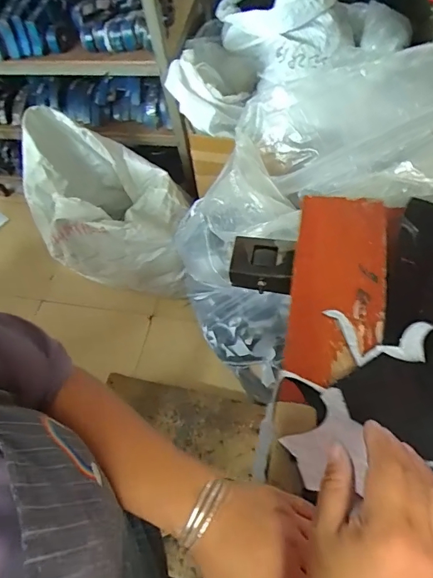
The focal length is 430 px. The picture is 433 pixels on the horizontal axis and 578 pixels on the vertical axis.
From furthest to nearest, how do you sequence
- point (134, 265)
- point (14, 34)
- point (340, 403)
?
point (134, 265) > point (14, 34) > point (340, 403)

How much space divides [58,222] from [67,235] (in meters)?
0.05

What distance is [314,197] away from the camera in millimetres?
599

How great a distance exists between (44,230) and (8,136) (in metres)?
0.37

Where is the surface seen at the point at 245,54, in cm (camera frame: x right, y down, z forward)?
(8.6, -70.4, 129.0)

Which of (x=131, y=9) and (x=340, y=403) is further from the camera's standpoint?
(x=131, y=9)

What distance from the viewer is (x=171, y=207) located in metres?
1.38

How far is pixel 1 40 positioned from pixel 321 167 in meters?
1.01

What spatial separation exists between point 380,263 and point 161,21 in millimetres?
1017

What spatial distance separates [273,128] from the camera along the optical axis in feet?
2.67

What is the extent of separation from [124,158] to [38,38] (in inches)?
15.20

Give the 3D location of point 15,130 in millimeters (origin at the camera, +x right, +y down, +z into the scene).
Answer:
(-663, -525, 1418)

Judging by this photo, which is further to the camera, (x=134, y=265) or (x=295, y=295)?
(x=134, y=265)

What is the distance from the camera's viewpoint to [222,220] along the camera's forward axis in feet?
2.44

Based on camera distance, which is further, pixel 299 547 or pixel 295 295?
pixel 295 295

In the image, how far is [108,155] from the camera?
135.8 cm

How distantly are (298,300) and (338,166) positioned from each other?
257 mm

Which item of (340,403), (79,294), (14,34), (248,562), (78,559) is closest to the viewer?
(78,559)

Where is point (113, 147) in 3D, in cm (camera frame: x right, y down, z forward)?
(-32.5, -44.4, 135.0)

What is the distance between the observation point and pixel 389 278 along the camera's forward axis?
0.54 metres

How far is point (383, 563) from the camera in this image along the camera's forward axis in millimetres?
240

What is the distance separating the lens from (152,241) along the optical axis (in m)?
1.35

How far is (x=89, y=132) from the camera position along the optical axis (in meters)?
1.31
